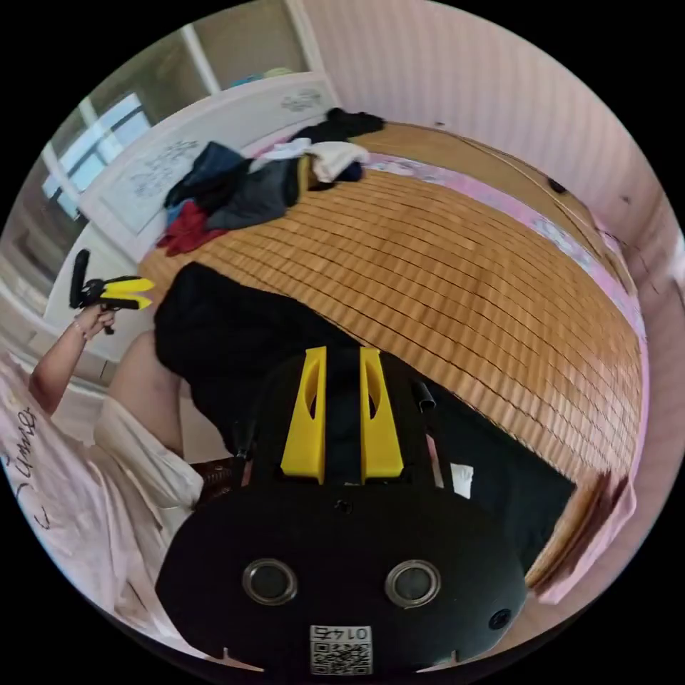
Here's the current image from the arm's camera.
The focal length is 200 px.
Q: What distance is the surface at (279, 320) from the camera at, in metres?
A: 0.33
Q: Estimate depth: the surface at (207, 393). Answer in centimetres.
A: 28
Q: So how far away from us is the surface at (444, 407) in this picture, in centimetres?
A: 27
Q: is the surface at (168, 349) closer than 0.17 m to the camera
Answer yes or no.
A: no
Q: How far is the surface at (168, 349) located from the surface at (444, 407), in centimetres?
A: 50
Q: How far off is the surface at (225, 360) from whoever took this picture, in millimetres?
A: 300
